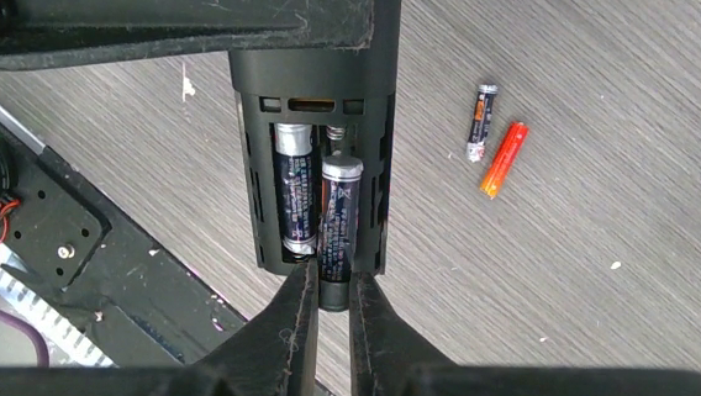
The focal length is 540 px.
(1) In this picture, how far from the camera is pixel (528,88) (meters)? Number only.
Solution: 0.293
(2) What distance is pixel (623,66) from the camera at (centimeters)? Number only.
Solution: 28.1
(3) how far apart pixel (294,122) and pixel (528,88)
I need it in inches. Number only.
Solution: 7.9
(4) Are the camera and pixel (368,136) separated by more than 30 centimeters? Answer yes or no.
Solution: No.
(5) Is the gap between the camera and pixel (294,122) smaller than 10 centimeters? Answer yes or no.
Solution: No.
